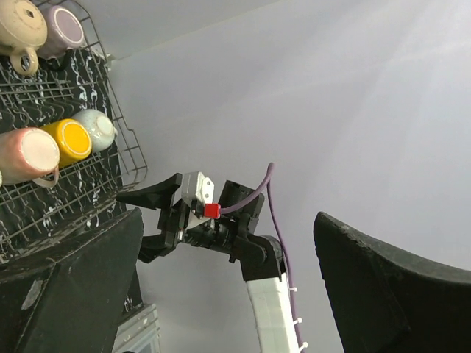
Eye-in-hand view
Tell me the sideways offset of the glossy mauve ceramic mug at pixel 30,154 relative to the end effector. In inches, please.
Estimate: 12.7 inches to the left.
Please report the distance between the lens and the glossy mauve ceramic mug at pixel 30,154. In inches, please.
The camera is 18.1 inches from the glossy mauve ceramic mug at pixel 30,154.
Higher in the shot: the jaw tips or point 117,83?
In the shot, point 117,83 appears higher than the jaw tips.
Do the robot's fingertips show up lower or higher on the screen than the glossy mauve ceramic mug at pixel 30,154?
The robot's fingertips are lower in the camera image.
